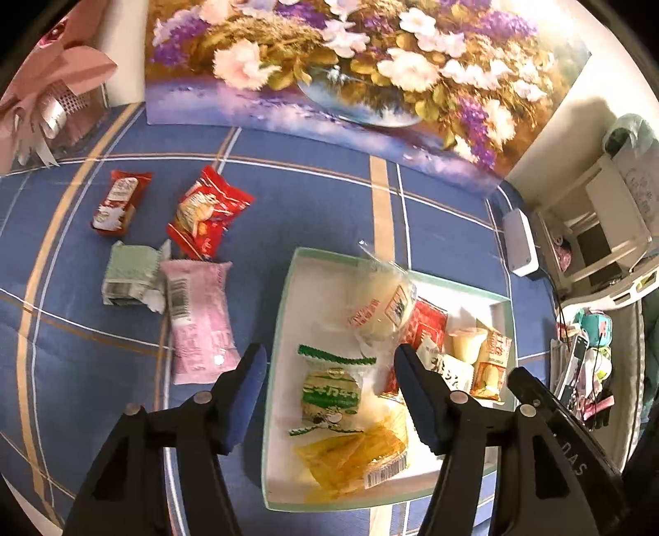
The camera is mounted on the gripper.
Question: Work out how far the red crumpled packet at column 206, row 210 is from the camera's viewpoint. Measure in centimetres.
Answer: About 18.7 centimetres

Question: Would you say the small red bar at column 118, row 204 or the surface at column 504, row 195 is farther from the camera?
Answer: The surface at column 504, row 195

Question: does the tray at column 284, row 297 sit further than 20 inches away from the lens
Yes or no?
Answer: No

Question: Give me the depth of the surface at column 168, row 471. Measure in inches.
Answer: About 5.7 inches

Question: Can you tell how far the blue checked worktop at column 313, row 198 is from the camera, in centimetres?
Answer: About 27.8 centimetres

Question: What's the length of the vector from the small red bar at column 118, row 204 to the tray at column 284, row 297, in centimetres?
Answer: About 20.8 centimetres

